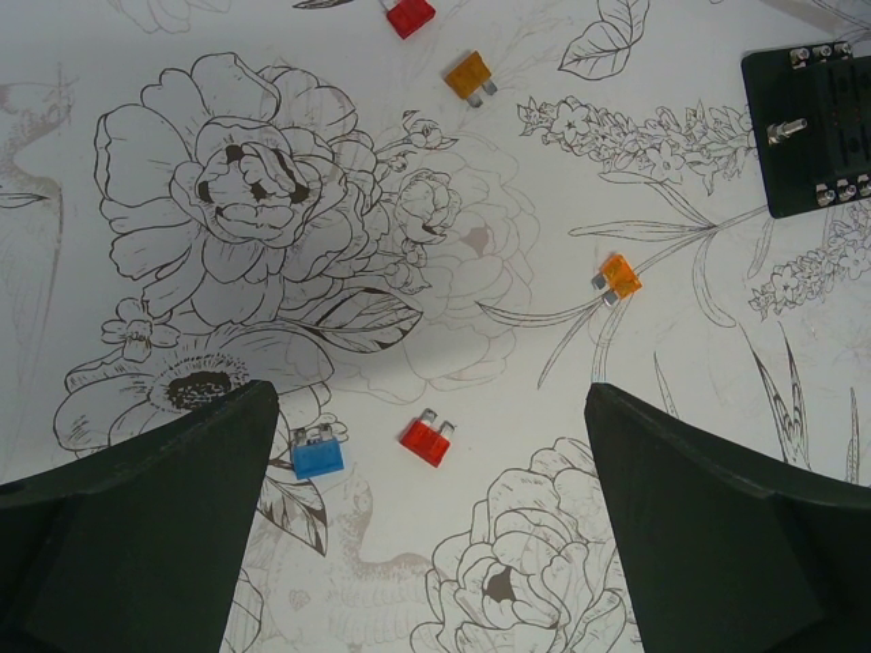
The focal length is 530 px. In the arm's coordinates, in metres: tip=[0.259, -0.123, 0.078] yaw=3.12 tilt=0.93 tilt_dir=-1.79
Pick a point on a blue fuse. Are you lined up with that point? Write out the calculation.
Blue fuse: at (316, 455)
Spot straight below the gripper: (374, 376)
Error right in the picture ≈ -0.023 m
Error up in the picture ≈ -0.032 m
Picture right, in the arm's axes = (cos(yaw), sin(yaw)) = (cos(3.12), sin(3.12)) = (-1.000, 0.022)
Picture up, in the arm's axes = (-sin(yaw), cos(yaw)) = (-0.022, -1.000)
Move = error right * picture right + error up * picture up = -0.023 * (-1.000, 0.022) + (-0.032) * (-0.022, -1.000) = (0.024, 0.031) m
Target = tip + move = (0.259, -0.123) + (0.024, 0.031) = (0.283, -0.092) m
Length of the move = sqrt(0.024^2 + 0.031^2) = 0.039 m
Lined up (within 0.02 m)? 0.039 >= 0.02, so no
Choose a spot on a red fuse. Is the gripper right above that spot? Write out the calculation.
Red fuse: at (430, 442)
Spot straight below the gripper: (374, 376)
Error right in the picture ≈ 0.024 m
Error up in the picture ≈ -0.028 m
Picture right, in the arm's axes = (cos(yaw), sin(yaw)) = (cos(3.12), sin(3.12)) = (-1.000, 0.022)
Picture up, in the arm's axes = (-sin(yaw), cos(yaw)) = (-0.022, -1.000)
Move = error right * picture right + error up * picture up = 0.024 * (-1.000, 0.022) + (-0.028) * (-0.022, -1.000) = (-0.023, 0.029) m
Target = tip + move = (0.259, -0.123) + (-0.023, 0.029) = (0.236, -0.094) m
Length of the move = sqrt((-0.023)^2 + 0.029^2) = 0.037 m
Lined up (within 0.02 m)? 0.037 >= 0.02, so no
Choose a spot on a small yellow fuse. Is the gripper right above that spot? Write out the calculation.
Small yellow fuse: at (615, 275)
Spot straight below the gripper: (374, 376)
Error right in the picture ≈ 0.114 m
Error up in the picture ≈ 0.045 m
Picture right, in the arm's axes = (cos(yaw), sin(yaw)) = (cos(3.12), sin(3.12)) = (-1.000, 0.022)
Picture up, in the arm's axes = (-sin(yaw), cos(yaw)) = (-0.022, -1.000)
Move = error right * picture right + error up * picture up = 0.114 * (-1.000, 0.022) + 0.045 * (-0.022, -1.000) = (-0.115, -0.042) m
Target = tip + move = (0.259, -0.123) + (-0.115, -0.042) = (0.144, -0.165) m
Length of the move = sqrt((-0.115)^2 + (-0.042)^2) = 0.122 m
Lined up (within 0.02 m)? 0.122 >= 0.02, so no
